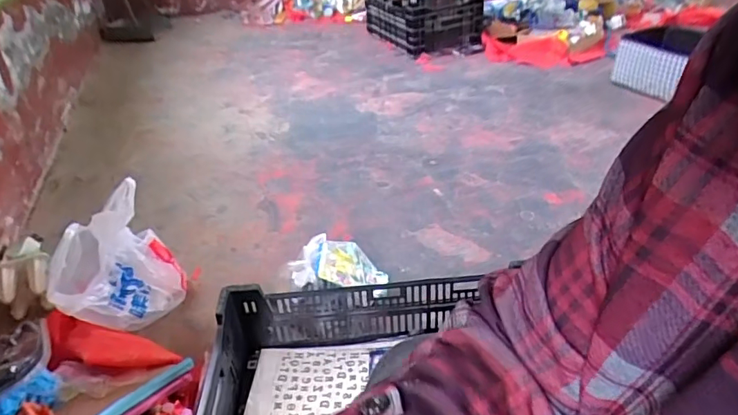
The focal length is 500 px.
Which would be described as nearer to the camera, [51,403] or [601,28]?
[51,403]

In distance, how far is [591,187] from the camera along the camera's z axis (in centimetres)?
148.2

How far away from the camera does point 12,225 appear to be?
1446 millimetres

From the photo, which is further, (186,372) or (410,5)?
(410,5)

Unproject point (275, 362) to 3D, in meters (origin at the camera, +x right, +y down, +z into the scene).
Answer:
(-0.182, 0.300, 0.971)

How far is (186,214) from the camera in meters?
1.49

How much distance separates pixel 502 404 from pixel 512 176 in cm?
129.4

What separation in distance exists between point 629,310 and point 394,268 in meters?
0.96

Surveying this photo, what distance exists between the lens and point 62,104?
231.1cm

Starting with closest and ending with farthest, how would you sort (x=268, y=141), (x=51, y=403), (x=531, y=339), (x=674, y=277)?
(x=674, y=277) < (x=531, y=339) < (x=51, y=403) < (x=268, y=141)

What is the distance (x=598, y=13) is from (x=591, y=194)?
144.5 cm

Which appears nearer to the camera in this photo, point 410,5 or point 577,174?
point 577,174

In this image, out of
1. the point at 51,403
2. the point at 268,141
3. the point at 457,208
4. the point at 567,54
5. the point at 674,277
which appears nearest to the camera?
the point at 674,277

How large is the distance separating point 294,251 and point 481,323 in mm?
994

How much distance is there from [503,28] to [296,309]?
1.91 m

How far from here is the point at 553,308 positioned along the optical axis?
29.9cm

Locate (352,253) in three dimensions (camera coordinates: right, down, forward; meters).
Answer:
(-0.036, 0.099, 1.075)

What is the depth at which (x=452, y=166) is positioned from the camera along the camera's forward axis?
1.58 metres

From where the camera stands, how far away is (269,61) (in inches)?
104.77

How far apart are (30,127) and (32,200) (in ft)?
1.26

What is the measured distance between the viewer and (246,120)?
7.007 feet

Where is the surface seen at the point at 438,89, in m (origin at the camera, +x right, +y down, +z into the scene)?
(0.290, -0.492, 2.088)

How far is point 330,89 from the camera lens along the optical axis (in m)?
2.31
